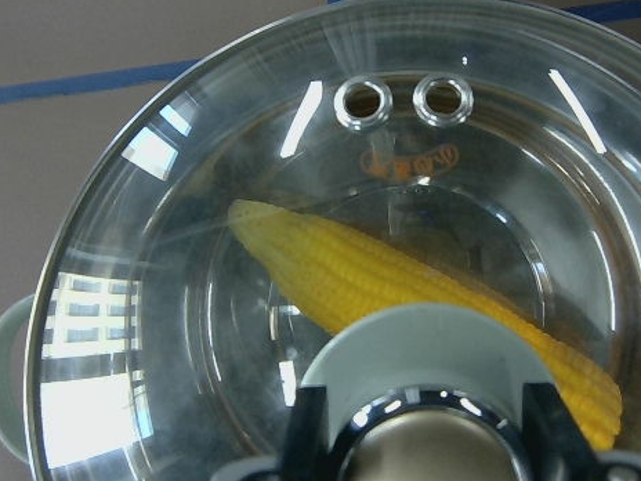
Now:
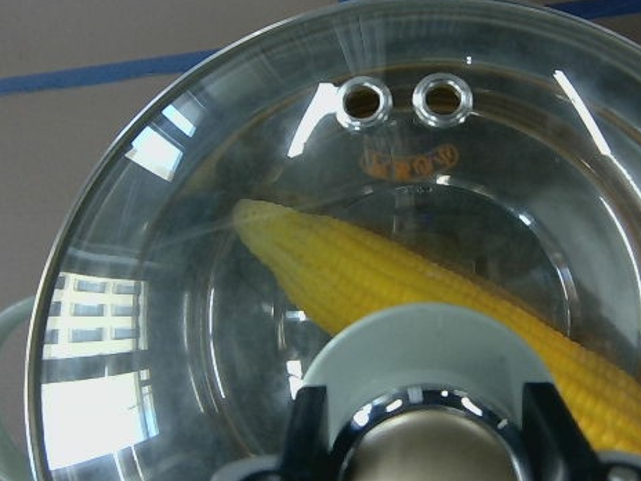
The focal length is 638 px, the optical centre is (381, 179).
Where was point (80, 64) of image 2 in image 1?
[85, 70]
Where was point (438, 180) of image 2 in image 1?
[421, 182]
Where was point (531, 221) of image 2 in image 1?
[508, 219]
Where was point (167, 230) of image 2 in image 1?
[164, 229]
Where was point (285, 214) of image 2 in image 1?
[277, 214]
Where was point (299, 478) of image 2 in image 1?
on the gripper
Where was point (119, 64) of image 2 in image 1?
[122, 70]
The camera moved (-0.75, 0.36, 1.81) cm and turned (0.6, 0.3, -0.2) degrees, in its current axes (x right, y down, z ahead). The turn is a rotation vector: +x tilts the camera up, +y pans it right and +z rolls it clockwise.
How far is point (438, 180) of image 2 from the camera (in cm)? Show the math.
Match in image 1: (421, 182)
Lens distortion: small
Corrected for the turn = (421, 182) rotated by (-0.6, -0.3, 0.2) degrees = (418, 189)
Disparity in x = 418 - 438 = -20 px
Pixels from centre = 418 - 381 = 37 px
Depth = (focal length * move right - pixels from centre * move ahead) / disparity = (638 * (-0.75) - 37 * 1.81) / (-20) = (-478.5 - 66.97) / (-20) = -545.47 / (-20) = 27.3 cm
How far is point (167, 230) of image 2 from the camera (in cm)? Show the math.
Match in image 1: (164, 229)
Lens distortion: small
Corrected for the turn = (164, 229) rotated by (-0.6, -0.3, 0.2) degrees = (160, 235)
Disparity in x = 160 - 167 = -7 px, too small to triangulate
Depth by eye ≈ 21.4 cm
